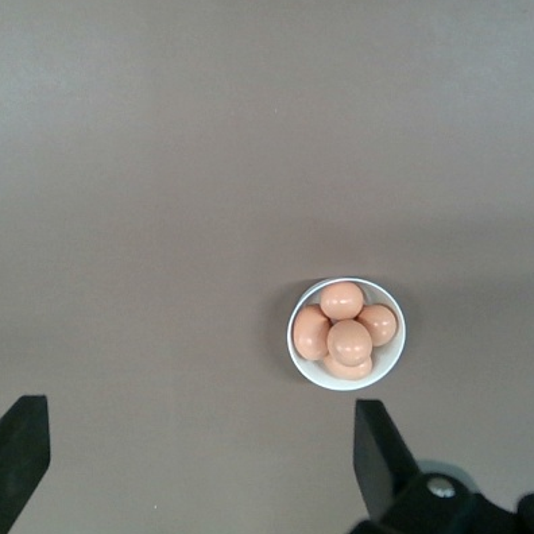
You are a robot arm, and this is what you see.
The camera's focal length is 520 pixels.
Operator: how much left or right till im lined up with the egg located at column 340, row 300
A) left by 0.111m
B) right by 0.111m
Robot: B
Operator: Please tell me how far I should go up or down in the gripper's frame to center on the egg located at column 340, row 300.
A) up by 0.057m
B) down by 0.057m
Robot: B
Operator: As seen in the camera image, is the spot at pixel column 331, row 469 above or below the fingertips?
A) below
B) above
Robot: A
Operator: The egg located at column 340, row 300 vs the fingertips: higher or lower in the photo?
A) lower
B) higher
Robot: B
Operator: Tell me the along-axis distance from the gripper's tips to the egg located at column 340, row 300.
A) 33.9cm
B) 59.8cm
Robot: A
